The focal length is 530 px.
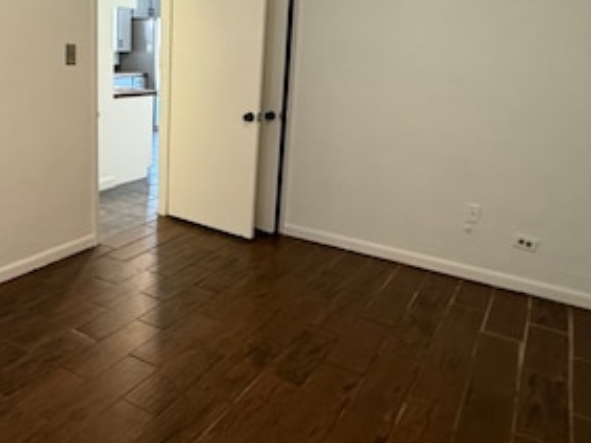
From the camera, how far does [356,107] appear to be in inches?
143

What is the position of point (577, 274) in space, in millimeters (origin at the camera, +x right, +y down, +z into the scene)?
(1528, 263, 3341)

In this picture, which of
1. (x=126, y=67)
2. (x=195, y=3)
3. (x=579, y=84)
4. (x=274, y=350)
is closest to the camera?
(x=274, y=350)

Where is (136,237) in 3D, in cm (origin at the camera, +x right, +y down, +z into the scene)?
(-120, 10, 379)

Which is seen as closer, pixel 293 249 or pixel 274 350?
pixel 274 350

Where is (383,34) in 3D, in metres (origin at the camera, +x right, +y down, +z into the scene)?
(0.54, -1.23, 3.44)

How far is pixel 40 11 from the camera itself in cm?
267

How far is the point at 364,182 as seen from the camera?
374 cm

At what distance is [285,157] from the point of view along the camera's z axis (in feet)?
12.9

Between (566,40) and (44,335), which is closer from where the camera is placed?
(44,335)

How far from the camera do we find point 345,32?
139 inches

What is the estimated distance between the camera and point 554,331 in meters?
3.08

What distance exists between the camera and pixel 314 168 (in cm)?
386

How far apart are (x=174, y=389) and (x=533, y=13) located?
2.72 m

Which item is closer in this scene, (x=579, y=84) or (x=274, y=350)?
(x=274, y=350)

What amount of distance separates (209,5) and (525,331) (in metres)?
2.80

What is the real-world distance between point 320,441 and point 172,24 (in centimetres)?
304

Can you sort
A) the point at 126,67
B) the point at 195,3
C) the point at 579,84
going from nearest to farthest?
the point at 579,84, the point at 195,3, the point at 126,67

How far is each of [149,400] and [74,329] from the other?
664mm

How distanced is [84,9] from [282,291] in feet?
6.83

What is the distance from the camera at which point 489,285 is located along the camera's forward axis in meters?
3.55

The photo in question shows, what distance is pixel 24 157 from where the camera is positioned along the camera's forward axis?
283cm

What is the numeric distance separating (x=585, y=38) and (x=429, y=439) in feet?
7.31
